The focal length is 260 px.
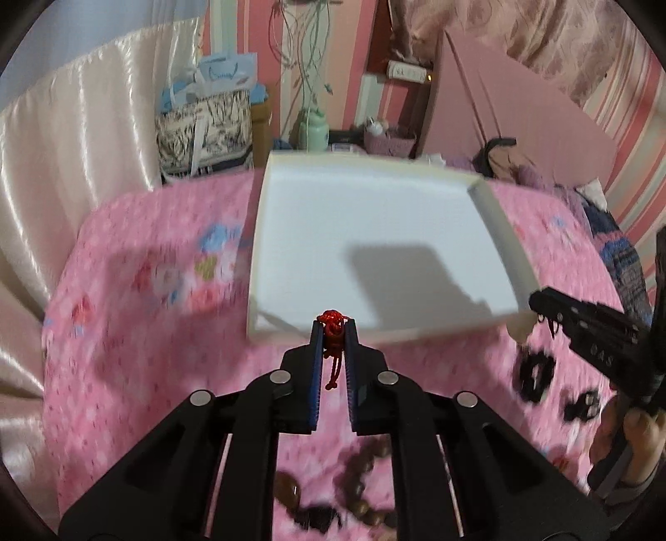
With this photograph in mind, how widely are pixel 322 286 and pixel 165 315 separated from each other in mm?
155

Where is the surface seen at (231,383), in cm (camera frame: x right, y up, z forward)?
(-8.3, -9.7, 18.3)

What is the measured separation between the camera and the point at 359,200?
1.053 feet

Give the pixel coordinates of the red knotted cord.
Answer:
[332, 333]

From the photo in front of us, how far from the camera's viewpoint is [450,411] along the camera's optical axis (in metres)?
0.061

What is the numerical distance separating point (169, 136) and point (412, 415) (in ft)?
1.927

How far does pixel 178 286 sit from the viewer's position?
0.208 meters

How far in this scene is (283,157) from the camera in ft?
1.021

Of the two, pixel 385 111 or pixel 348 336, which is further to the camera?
pixel 385 111

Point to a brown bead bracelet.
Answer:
[359,489]

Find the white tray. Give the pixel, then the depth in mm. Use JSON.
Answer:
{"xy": [487, 217], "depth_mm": 338}

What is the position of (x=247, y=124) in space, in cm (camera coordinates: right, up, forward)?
(-19.4, 31.9, 49.8)

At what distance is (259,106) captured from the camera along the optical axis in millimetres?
564

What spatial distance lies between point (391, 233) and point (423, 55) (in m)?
0.875

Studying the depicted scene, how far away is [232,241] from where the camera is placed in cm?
25.2

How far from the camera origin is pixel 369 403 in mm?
69

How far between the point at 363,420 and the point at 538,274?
1.238 ft

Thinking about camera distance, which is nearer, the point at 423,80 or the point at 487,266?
the point at 487,266

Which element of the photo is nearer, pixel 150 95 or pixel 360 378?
pixel 360 378

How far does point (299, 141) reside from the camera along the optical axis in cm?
88.1
